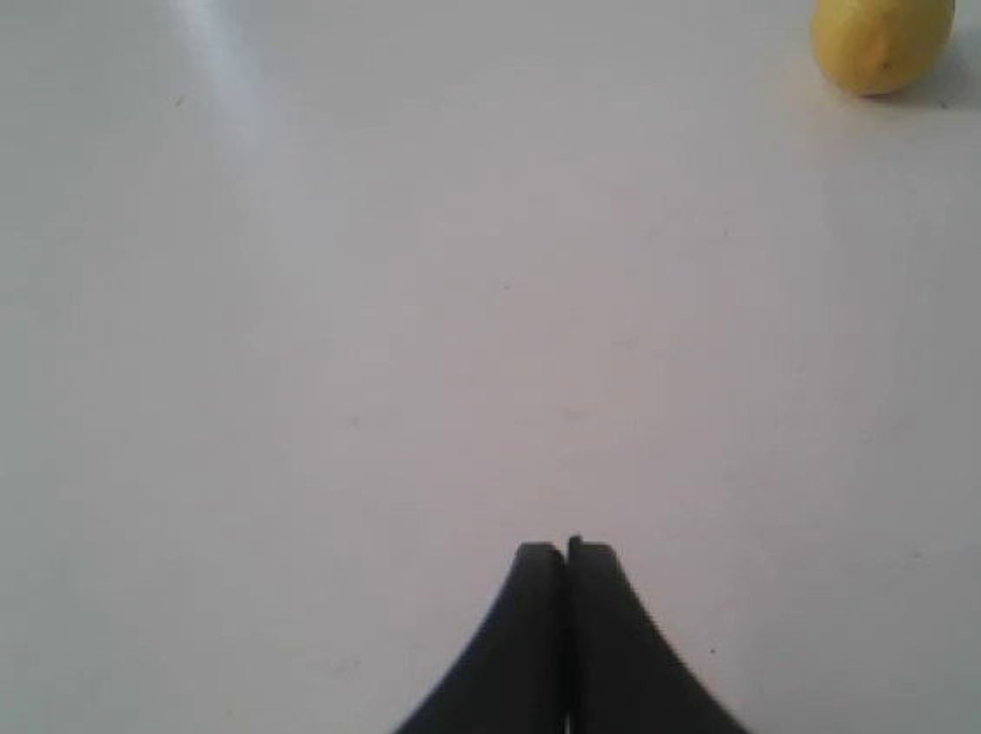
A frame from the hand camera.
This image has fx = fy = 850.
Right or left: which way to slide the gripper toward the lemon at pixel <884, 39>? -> Right.
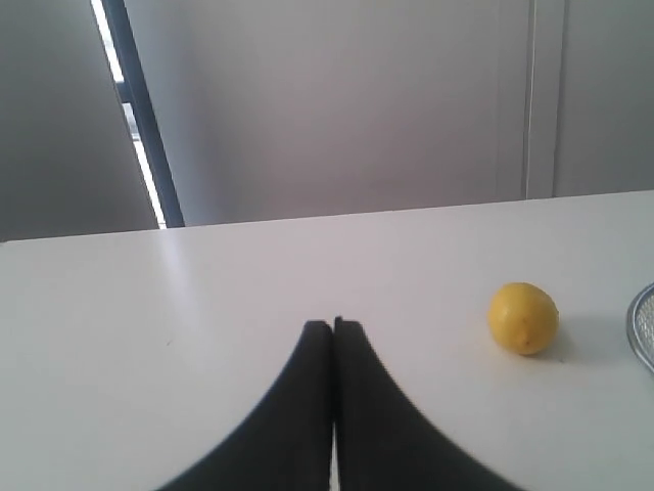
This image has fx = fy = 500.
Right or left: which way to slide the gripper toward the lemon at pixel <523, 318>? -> Right.
